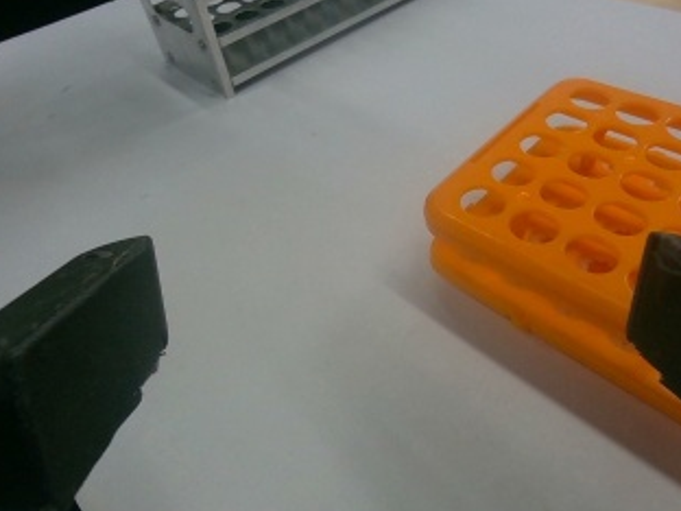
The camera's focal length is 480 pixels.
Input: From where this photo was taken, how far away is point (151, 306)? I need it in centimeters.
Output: Approximately 8.4 centimeters.
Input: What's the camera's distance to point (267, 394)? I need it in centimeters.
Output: It's 19.6 centimeters away.
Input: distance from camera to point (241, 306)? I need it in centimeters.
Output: Roughly 22.7 centimeters from the viewpoint.
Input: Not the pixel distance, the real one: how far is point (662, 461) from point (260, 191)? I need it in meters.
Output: 0.228 meters
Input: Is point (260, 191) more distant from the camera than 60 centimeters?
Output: no
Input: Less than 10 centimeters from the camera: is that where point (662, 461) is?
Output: no
